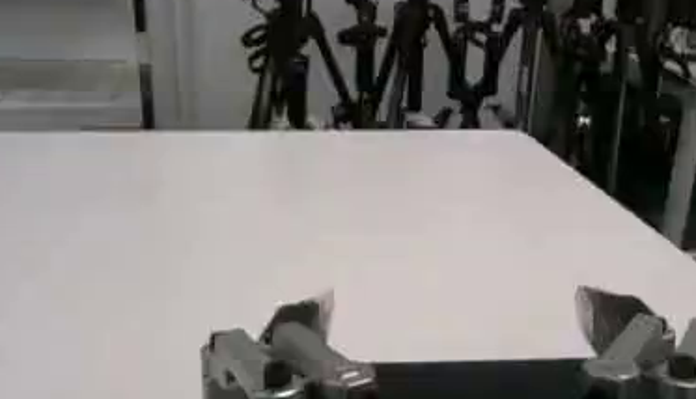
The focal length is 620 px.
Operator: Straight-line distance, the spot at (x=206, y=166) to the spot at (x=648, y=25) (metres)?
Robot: Close to 1.175 m.
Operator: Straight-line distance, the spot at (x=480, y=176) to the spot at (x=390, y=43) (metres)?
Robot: Close to 0.755 m.
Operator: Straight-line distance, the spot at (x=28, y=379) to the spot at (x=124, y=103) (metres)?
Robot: Close to 0.848 m.
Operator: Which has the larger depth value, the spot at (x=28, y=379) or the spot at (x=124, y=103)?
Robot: The spot at (x=124, y=103) sits farther back.
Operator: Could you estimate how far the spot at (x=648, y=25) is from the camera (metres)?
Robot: Approximately 1.356 m.
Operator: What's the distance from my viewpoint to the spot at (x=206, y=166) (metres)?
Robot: The camera is 0.630 m from the spot at (x=206, y=166).
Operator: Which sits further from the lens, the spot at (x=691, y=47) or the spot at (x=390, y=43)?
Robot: That would be the spot at (x=691, y=47).
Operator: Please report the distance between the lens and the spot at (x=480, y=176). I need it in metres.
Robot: The depth is 0.607 m.
